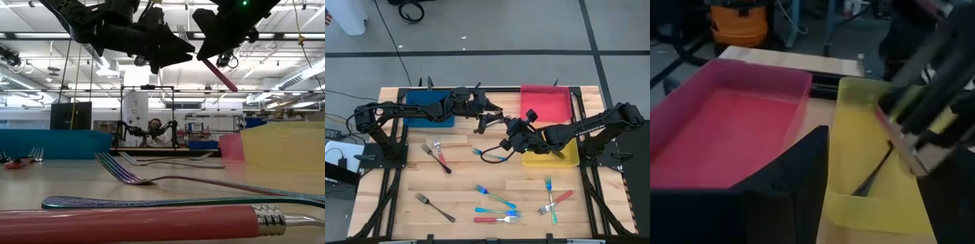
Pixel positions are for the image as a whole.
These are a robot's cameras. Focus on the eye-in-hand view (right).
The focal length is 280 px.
1. How far back from the lens is the dark fork at (873, 171)? [centimetres] A rough figure will do.
The camera is 40 cm from the dark fork at (873, 171).
